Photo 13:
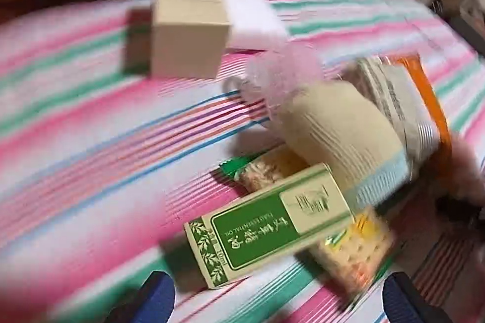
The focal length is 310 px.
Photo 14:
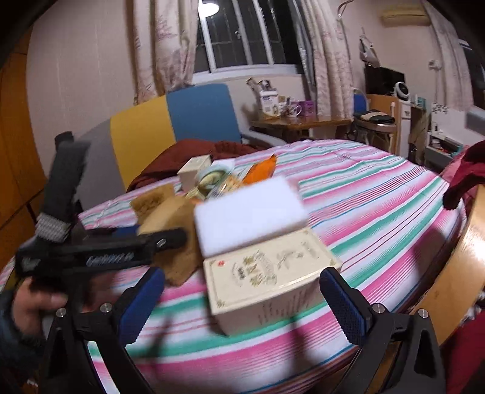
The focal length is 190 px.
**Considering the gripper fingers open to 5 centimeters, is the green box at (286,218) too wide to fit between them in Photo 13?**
no

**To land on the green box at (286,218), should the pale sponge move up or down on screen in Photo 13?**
down

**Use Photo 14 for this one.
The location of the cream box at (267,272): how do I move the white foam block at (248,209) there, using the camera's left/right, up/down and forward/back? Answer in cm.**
right: 1.1 centimeters, then down: 4.5 centimeters, then back: 4.1 centimeters

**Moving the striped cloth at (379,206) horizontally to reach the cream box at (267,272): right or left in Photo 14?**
left

